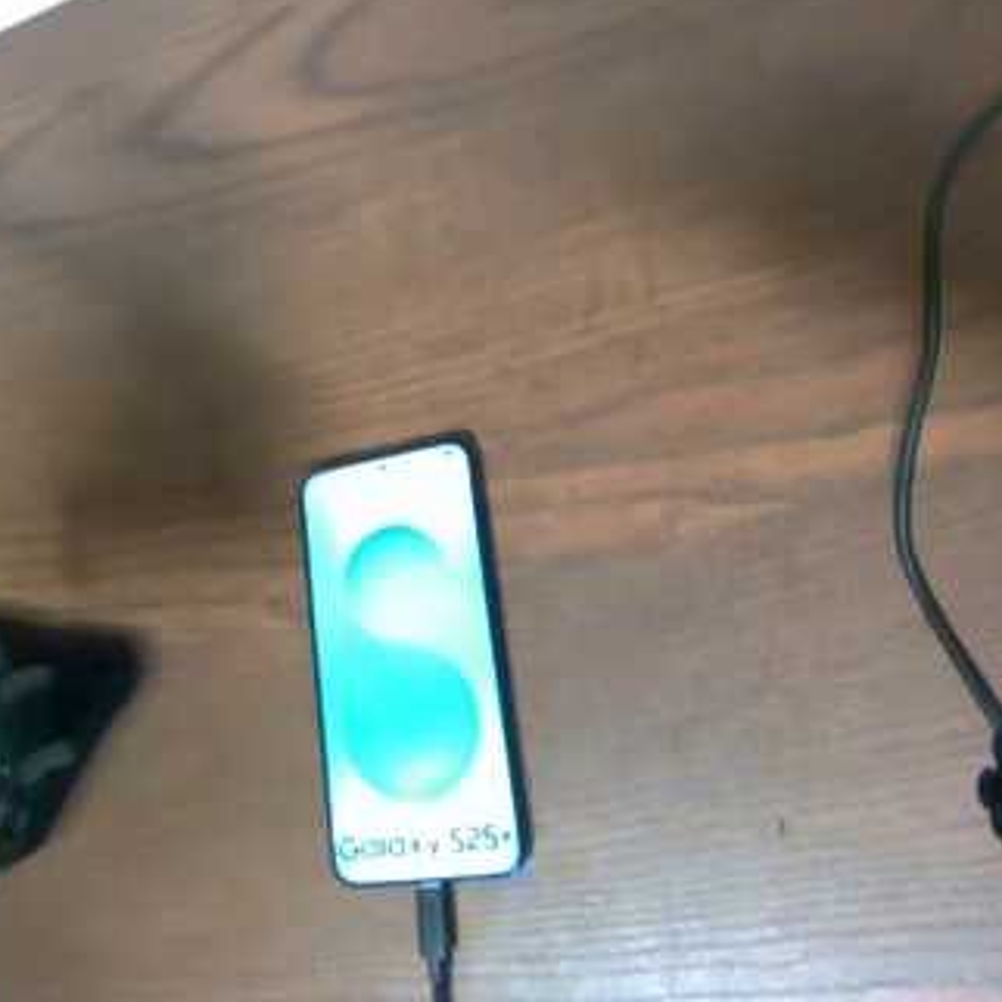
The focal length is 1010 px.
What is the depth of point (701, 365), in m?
0.37
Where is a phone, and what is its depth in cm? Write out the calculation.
Pixel: (415, 720)
Edge pixels: (390, 449), (433, 880)
Apparent span = sqrt((433 - 390)^2 + (880 - 449)^2) = 433 px
Physical span: about 15.8 cm
Distance from the camera = focal length * physical span / apparent span = 1010 * 15.8 / 433 = 36.9 cm
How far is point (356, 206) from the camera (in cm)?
44.1
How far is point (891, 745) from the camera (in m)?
0.32
